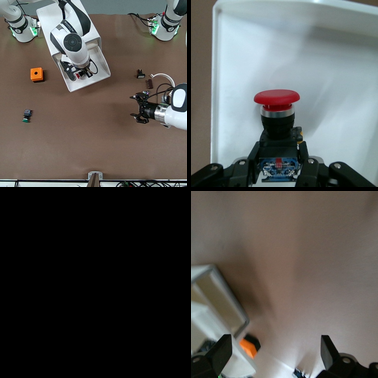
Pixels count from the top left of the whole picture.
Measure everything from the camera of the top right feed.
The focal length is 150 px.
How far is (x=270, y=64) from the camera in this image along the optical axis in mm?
185

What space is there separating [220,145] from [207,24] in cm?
22.3

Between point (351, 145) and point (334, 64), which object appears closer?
point (334, 64)

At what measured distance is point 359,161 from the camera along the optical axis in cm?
21.4

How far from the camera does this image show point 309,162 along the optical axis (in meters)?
0.11

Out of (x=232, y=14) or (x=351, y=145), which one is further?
(x=351, y=145)

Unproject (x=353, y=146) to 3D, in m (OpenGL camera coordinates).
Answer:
(0.100, -0.078, -0.214)

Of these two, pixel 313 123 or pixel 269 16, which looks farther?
pixel 313 123

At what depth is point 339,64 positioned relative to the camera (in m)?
0.19

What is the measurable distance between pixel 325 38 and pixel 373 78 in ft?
0.28

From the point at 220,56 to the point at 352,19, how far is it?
0.14 metres

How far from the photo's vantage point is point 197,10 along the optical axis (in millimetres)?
274

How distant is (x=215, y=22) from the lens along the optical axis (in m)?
0.15

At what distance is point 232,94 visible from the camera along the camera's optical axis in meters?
0.18

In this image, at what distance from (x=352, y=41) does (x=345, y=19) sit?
0.04 metres

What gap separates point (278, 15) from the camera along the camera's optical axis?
0.17 metres

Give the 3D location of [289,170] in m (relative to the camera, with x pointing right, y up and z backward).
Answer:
(0.004, -0.068, -0.134)

